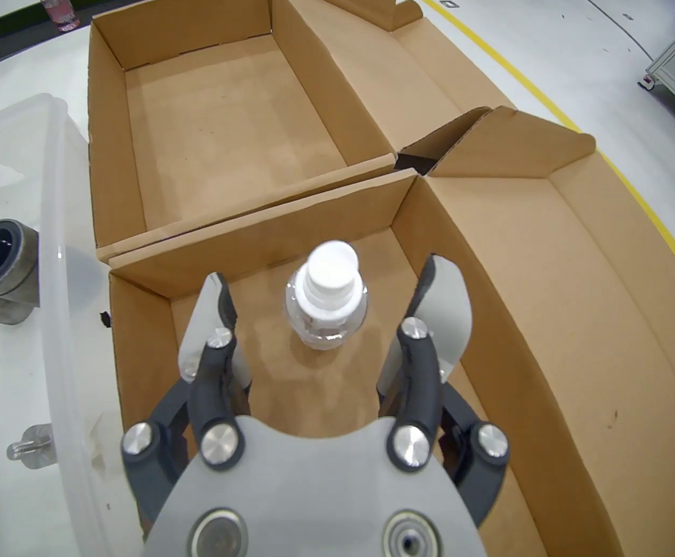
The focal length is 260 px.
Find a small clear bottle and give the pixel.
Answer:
[326, 303]

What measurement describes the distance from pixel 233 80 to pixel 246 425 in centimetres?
37.4

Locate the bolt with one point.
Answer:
(29, 449)

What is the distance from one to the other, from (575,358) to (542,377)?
40 mm

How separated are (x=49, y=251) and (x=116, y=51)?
33.0 cm

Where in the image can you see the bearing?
(9, 263)

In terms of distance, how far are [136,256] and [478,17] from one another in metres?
2.642

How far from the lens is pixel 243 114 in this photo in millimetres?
273

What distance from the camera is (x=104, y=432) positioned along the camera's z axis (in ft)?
0.354

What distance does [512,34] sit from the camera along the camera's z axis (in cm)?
160.8

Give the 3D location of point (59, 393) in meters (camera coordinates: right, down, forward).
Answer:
(-0.117, 0.049, 0.096)

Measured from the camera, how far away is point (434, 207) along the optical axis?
179 mm

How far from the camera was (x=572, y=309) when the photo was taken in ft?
0.595

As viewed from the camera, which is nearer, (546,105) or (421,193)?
(421,193)

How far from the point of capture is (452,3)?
5.519ft

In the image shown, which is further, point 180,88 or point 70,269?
point 180,88

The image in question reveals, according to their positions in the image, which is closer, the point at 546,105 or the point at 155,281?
the point at 155,281

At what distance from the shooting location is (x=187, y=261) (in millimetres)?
168

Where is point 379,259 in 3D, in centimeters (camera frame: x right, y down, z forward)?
(3.6, -1.6, 22.9)

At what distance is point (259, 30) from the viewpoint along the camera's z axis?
1.028 ft
